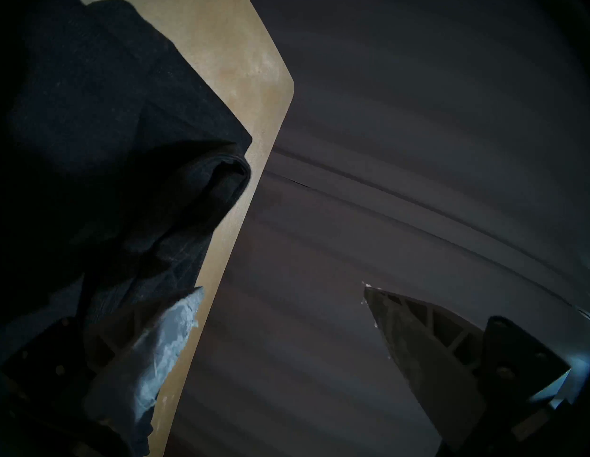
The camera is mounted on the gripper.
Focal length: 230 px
> Need the farther of the point at (386, 220) and the point at (255, 251) from the camera. Answer in a sentence.
The point at (255, 251) is further away.
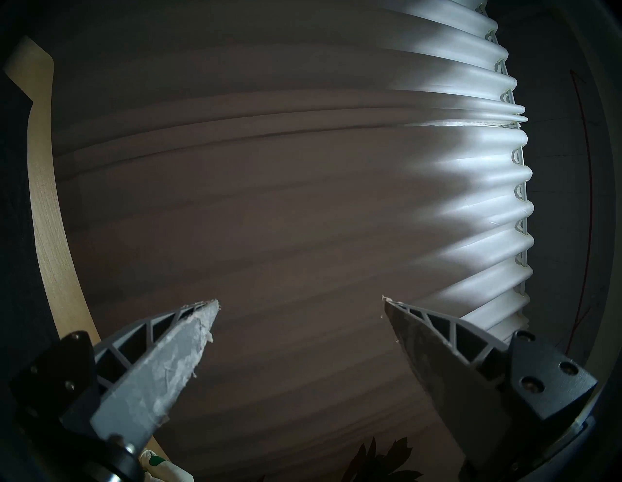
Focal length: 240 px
> Need the farther of the point at (431, 179) and the point at (276, 277) from the camera. Answer in a sentence.
The point at (431, 179) is further away.
